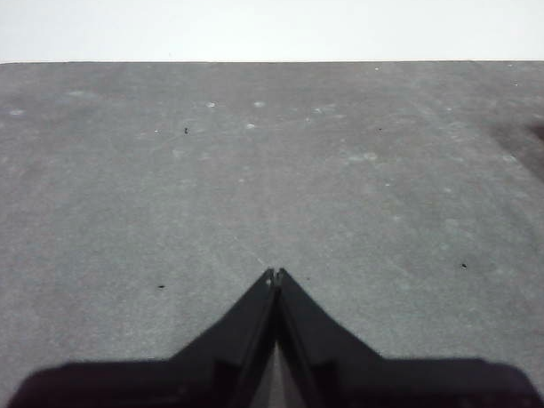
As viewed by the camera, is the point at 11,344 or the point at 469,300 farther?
the point at 469,300

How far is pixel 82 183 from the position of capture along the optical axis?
0.372 m

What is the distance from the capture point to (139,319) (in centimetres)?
25.0

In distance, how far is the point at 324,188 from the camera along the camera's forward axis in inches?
14.85

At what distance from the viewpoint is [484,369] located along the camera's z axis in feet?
0.183

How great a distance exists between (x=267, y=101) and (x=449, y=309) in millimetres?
376

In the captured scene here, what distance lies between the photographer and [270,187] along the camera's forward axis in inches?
14.84

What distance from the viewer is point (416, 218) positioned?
0.344 meters

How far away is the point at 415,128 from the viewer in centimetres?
49.3

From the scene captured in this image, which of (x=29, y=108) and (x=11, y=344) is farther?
(x=29, y=108)

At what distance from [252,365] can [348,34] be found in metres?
0.697

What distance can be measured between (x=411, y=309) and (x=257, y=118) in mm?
318

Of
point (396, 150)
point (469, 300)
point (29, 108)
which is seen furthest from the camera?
point (29, 108)

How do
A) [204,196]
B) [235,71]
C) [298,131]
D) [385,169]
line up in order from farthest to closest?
[235,71], [298,131], [385,169], [204,196]

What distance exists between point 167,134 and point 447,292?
1.085 ft

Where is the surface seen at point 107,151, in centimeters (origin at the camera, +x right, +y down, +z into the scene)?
(-17.2, -5.5, 42.3)

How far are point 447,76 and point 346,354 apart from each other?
0.687 metres

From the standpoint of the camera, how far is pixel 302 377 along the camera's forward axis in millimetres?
82

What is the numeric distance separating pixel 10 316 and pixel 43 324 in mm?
23

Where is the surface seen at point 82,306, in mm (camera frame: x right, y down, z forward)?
(-119, 64, 257)

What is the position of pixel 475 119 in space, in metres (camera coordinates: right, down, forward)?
(0.261, -0.109, 0.519)

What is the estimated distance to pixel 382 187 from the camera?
15.09 inches

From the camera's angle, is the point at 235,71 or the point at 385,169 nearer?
the point at 385,169
